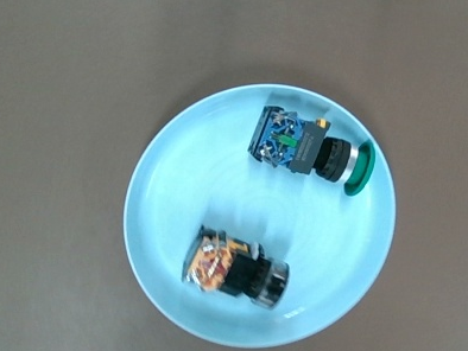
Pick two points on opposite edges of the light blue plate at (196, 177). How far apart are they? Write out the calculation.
Physical size ≈ 18.3 cm
Edge pixels: (125, 215), (394, 215)
Apparent size = 394 - 125 = 269 px
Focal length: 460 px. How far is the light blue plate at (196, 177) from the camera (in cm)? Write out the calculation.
Depth = focal length * physical size / apparent size = 460 * 18.3 / 269 = 31.3 cm
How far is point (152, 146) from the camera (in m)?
0.276
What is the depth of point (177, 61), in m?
0.285
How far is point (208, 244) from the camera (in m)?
0.297
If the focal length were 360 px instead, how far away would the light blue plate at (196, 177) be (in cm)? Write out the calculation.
Depth = focal length * physical size / apparent size = 360 * 18.3 / 269 = 24.5 cm
